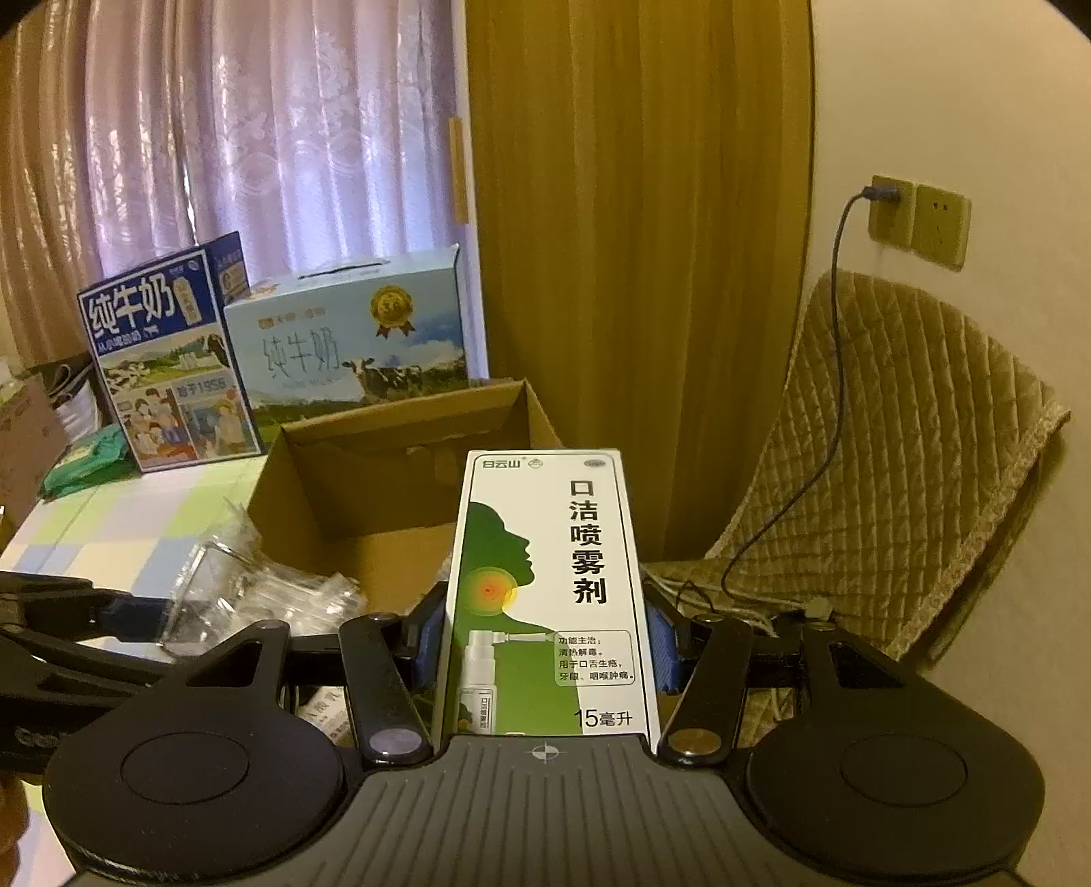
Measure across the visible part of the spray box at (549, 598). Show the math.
Physical size ≈ 4.9 cm
Edge pixels: (447, 597), (642, 599)
Apparent size = √((642 − 447)² + (599 − 597)²) = 195 px
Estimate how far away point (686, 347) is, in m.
0.748
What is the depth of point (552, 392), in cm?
75.5
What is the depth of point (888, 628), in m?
0.480
